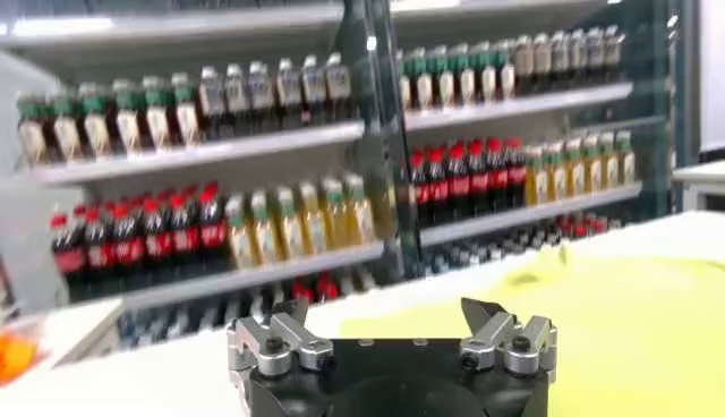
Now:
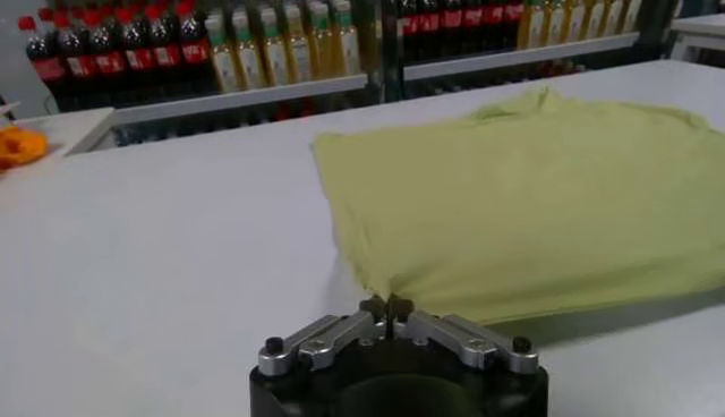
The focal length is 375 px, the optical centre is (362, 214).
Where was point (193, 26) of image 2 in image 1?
[213, 211]
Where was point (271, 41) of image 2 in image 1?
[287, 219]
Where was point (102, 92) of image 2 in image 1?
[117, 278]
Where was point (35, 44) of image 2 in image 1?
[61, 239]
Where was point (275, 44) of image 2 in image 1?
[292, 222]
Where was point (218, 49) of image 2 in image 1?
[235, 230]
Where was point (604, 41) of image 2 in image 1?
[609, 192]
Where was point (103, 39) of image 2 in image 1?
[127, 228]
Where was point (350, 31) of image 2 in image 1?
[364, 205]
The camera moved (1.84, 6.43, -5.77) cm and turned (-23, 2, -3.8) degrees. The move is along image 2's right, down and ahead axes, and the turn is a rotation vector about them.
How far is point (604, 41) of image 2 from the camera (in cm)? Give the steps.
Match in image 1: (609, 192)
Lens distortion: small
With the camera's turn undone = (609, 192) rotated by (23, -2, 3.8) degrees = (621, 49)
Disparity in x = 621 - 604 = 17 px
Pixels from centre = 621 - 362 = 259 px
Depth = (focal length × move right - pixels from centre × move ahead) / disparity = (375 × 1.84 - 259 × (-5.77)) / 17 = (690 - (-1494.43)) / 17 = 2184.43 / 17 = 128.5 cm
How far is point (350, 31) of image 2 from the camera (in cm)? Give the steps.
Match in image 1: (364, 205)
Lens distortion: small
With the camera's turn undone = (364, 205) rotated by (23, -2, 3.8) degrees = (356, 44)
Disparity in y = 44 - 31 = 13 px
Pixels from centre = 44 - 214 = -170 px
Depth = (focal length × move down - pixels from centre × move ahead) / disparity = (375 × 6.43 - (-170) × (-5.77)) / 13 = (2411.25 - 980.9) / 13 = 1430.35 / 13 = 110.0 cm
